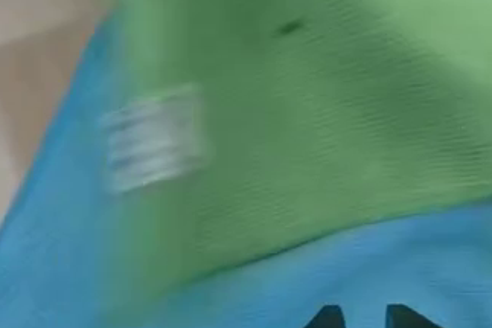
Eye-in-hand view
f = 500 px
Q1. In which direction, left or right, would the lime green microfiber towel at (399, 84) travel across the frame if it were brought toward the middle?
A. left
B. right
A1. A

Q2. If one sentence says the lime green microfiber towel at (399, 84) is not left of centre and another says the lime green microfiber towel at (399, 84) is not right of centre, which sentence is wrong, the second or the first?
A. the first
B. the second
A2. B

